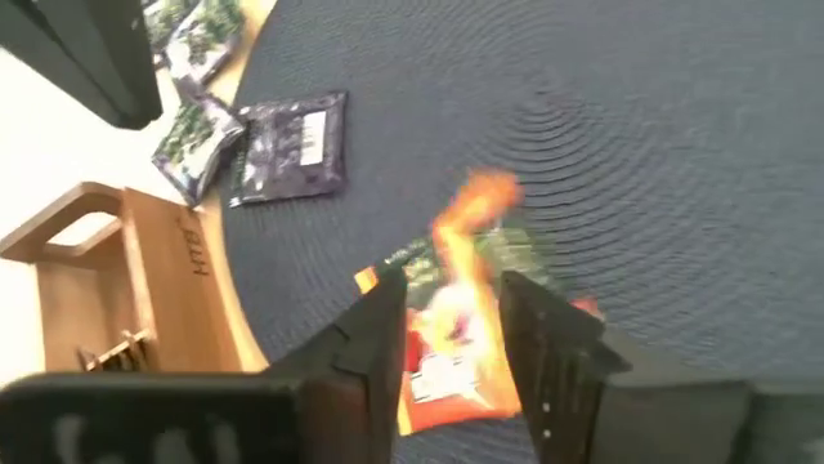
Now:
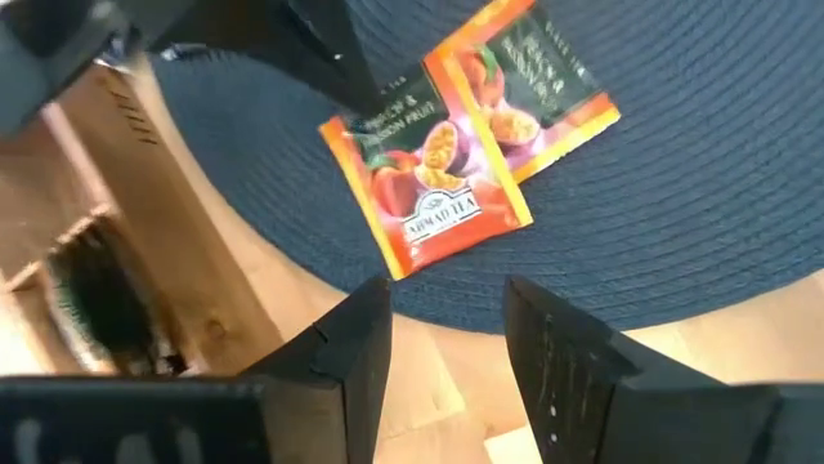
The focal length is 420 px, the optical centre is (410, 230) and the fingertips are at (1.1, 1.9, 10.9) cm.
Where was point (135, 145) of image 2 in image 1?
[189, 276]
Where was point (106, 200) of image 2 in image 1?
[149, 325]
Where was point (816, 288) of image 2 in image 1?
out of view
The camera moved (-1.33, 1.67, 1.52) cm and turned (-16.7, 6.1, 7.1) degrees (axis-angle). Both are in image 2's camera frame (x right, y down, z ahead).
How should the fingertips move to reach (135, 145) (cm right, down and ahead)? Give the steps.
Match in image 1: (189, 276)
Lens distortion: small
With the camera's turn undone = (189, 276) rotated by (16.7, -6.1, -7.1) degrees = (128, 184)
Parallax in y = 184 - 145 = 39 px
Pixels from centre = 184 - 230 = -46 px
Depth = (focal length · move down - pixels from centre · move ahead) / parallax = (420 · 1.67 - (-46) · 1.52) / 39 = (701.4 - (-69.92)) / 39 = 771.32 / 39 = 19.8 cm
Right of the camera ≈ -13.1 cm
Down from the camera ≈ -4.1 cm
Offset = (right, down, depth) - fingertips = (-13.1, -4.1, 19.8) - (1.1, 1.9, 10.9) = (-14.2, -6.0, 8.9) cm
Between the fingers? no
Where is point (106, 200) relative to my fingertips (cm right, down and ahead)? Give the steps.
Match in image 1: (149, 325)
Lens distortion: small
With the camera's turn undone = (149, 325) rotated by (16.7, -6.1, -7.1) degrees = (100, 239)
Parallax in y = 239 - 200 = 39 px
Pixels from centre = 239 - 230 = 9 px
Depth = (focal length · move down - pixels from centre · move ahead) / parallax = (420 · 1.67 - 9 · 1.52) / 39 = (701.4 - 13.68) / 39 = 687.72 / 39 = 17.6 cm
Right of the camera ≈ -12.9 cm
Down from the camera ≈ -1.3 cm
Offset = (right, down, depth) - fingertips = (-12.9, -1.3, 17.6) - (1.1, 1.9, 10.9) = (-14.0, -3.2, 6.7) cm
Between the fingers? no
